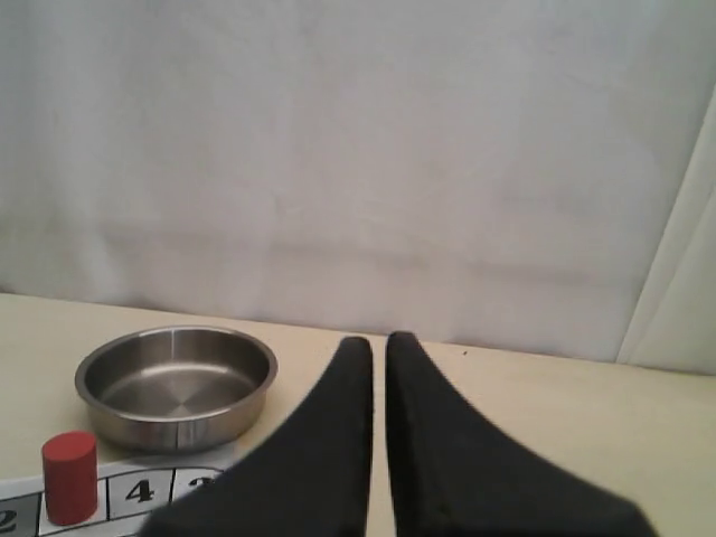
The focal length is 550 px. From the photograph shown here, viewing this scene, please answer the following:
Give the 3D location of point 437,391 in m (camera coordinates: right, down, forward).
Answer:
(0.013, 0.023, 0.089)

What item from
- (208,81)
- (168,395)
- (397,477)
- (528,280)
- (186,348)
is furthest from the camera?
(528,280)

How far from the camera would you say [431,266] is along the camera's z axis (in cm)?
70.7

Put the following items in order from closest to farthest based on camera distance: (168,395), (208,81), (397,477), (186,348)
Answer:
(397,477) → (168,395) → (186,348) → (208,81)

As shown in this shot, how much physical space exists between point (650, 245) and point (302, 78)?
466 millimetres

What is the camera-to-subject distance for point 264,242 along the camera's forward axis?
713 millimetres

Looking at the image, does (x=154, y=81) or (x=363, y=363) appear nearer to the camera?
(x=363, y=363)

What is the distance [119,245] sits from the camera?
72.9cm

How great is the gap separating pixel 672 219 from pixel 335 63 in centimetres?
44.0

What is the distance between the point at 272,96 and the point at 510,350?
0.45m

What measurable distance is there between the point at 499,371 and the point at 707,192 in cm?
31.9

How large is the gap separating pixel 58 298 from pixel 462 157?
0.57 m

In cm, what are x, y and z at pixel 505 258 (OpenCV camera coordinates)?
(18.7, 1.6, 69.7)

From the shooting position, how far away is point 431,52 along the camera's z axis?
63.2cm

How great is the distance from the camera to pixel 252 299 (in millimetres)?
738

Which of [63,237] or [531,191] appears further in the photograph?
[63,237]

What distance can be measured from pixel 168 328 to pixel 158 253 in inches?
6.44

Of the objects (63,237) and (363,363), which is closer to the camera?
(363,363)

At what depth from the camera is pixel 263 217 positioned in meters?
0.70

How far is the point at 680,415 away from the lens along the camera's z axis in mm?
616

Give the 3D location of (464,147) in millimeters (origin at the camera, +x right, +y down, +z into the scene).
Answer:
(129, -119, 660)

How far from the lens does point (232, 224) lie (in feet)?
2.33

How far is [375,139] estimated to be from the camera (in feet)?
2.18
